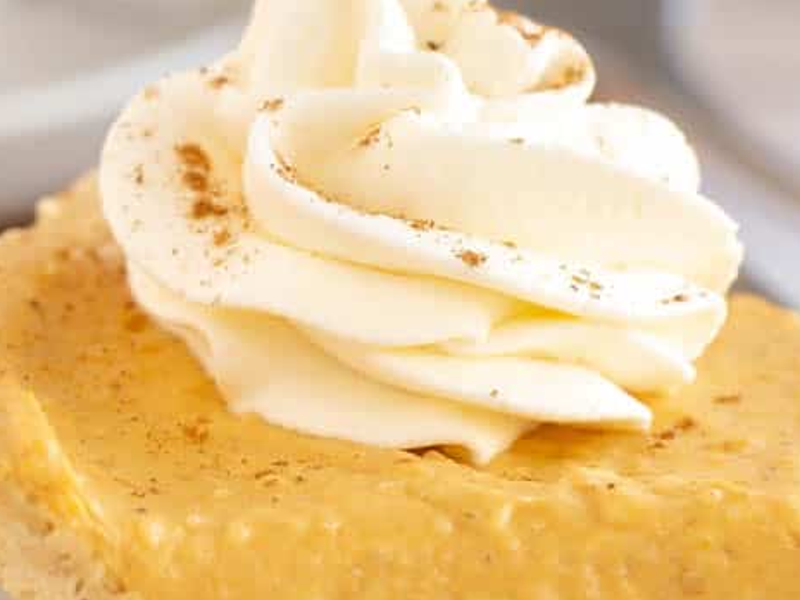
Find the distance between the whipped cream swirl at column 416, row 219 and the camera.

48.0 centimetres

